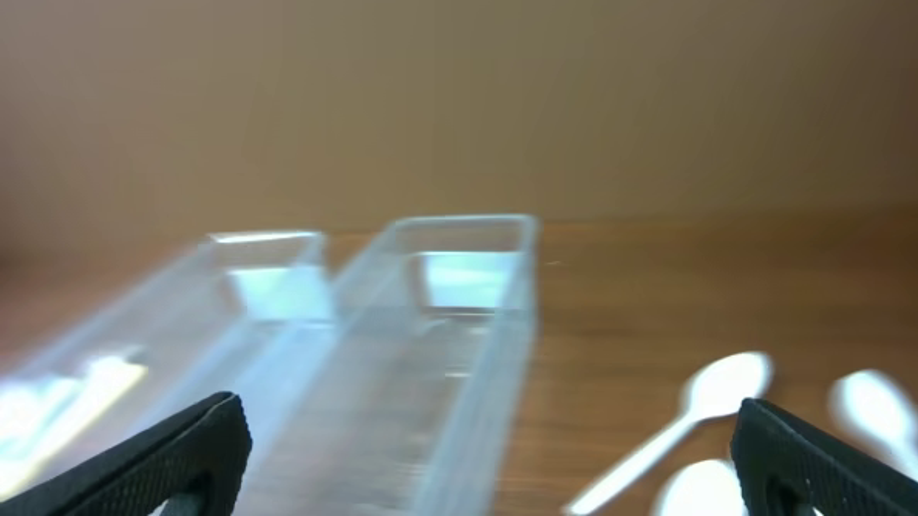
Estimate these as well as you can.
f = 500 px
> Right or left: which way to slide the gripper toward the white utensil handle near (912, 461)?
Hmm, right.
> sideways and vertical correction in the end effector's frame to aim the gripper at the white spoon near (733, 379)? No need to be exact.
In the gripper's own frame, pointing the fingers straight at the white spoon near (733, 379) calls for a shift of 17 centimetres to the right and 16 centimetres down.
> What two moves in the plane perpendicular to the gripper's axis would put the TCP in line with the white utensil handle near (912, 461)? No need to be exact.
The in-plane displacement from the gripper axis to the white utensil handle near (912, 461) amounts to 23 centimetres to the right and 16 centimetres down.
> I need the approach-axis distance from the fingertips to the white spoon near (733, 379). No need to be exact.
Around 20 centimetres forward.
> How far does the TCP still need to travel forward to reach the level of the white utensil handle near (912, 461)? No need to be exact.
The white utensil handle near (912, 461) is 13 centimetres ahead.
